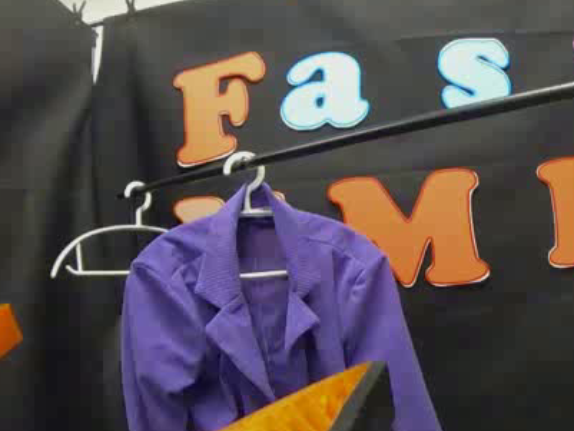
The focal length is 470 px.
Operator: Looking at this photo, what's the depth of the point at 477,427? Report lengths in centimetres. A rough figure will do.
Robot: 105 centimetres
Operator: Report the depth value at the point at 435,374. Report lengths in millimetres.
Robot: 1098 millimetres
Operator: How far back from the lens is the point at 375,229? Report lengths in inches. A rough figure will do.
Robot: 45 inches
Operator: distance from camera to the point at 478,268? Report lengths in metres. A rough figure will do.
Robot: 1.08 metres
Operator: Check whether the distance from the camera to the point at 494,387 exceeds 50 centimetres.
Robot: yes
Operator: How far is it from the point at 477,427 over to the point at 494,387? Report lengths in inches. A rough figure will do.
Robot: 6 inches
